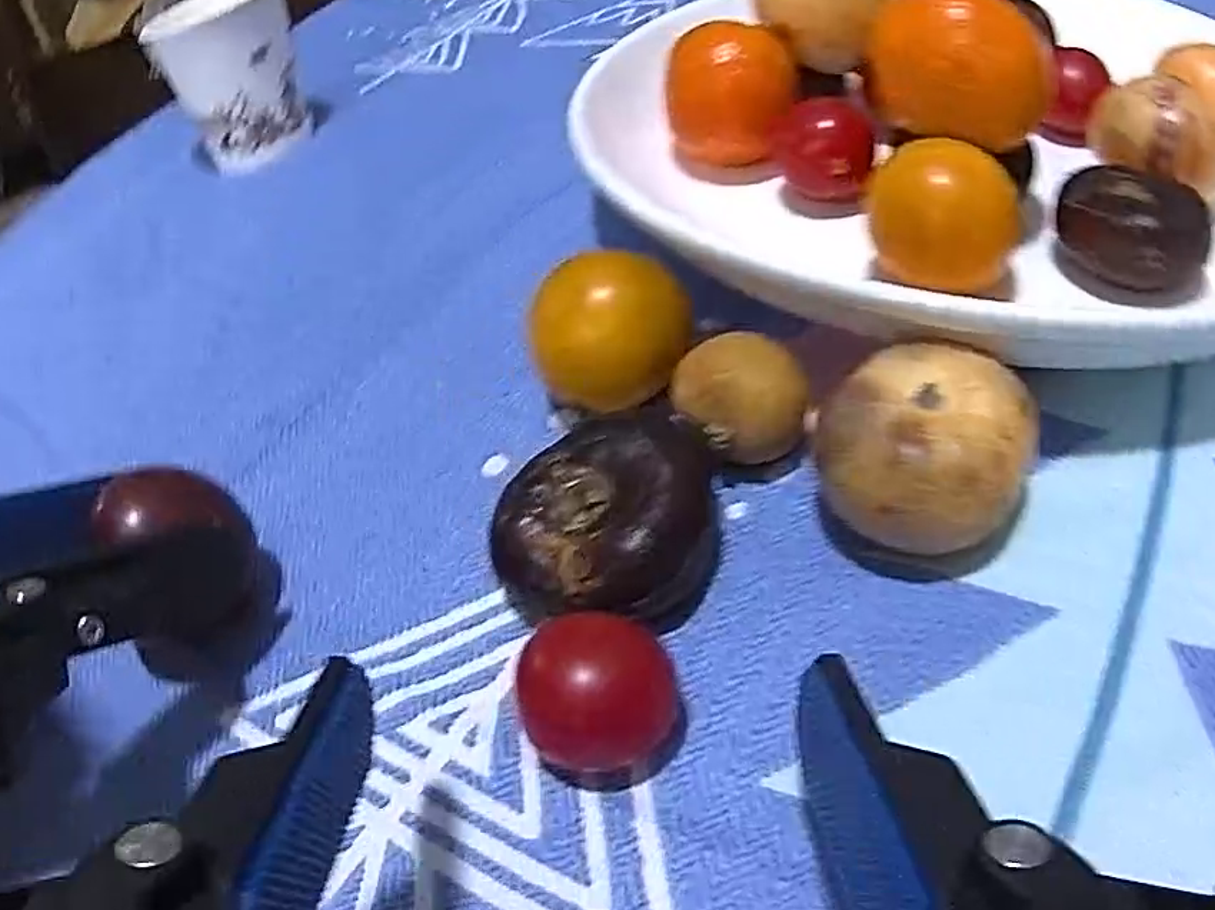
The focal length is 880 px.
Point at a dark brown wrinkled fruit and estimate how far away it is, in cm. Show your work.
Position in the image: (611, 523)
Opposite edges: (495, 509), (716, 518)
Span in pixels = √((716 - 495)² + (518 - 509)²) = 221 px
True span ≈ 4.2 cm
Depth = focal length × true span / span in pixels = 880 × 4.2 / 221 = 16.7 cm
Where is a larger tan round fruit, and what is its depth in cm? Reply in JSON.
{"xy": [928, 439], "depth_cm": 14.6}
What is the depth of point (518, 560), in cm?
16.5
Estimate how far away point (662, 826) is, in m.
0.14
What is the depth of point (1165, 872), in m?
0.11
